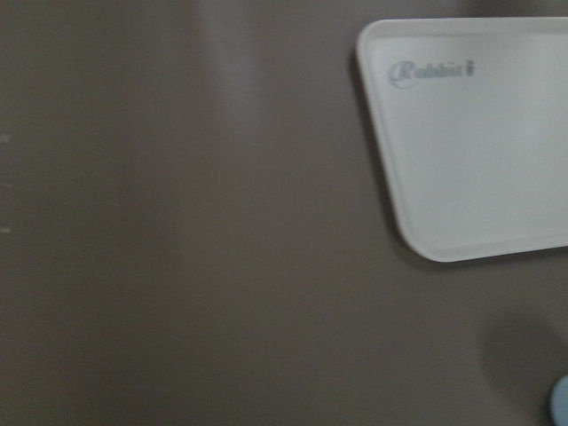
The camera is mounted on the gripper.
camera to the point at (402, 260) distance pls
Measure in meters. Its depth is about 0.340 m.
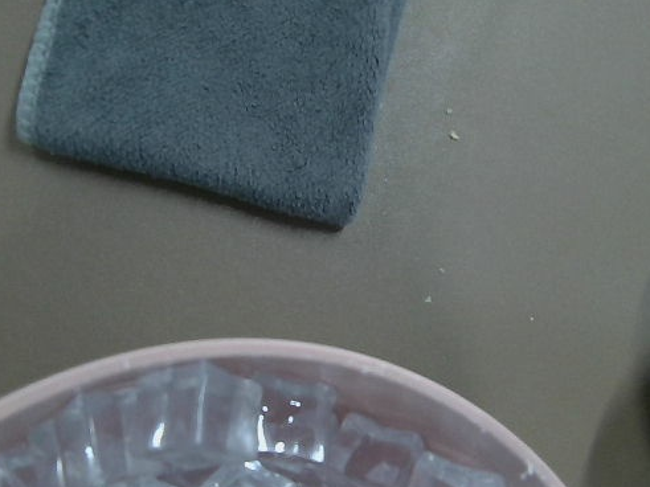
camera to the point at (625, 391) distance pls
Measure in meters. Its depth is about 0.264 m.
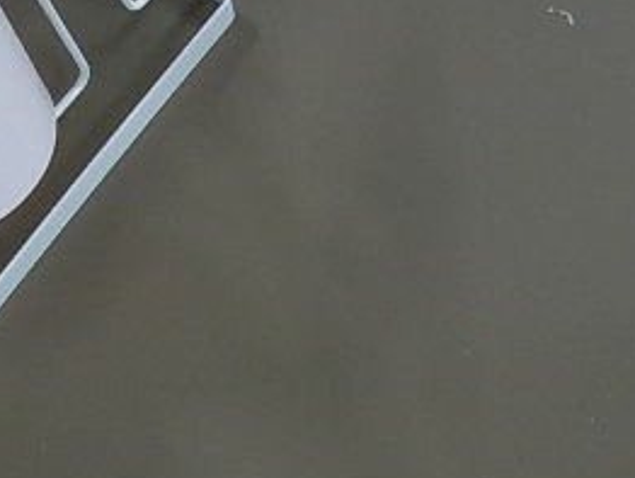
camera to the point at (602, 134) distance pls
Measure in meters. Its depth is about 0.420 m.
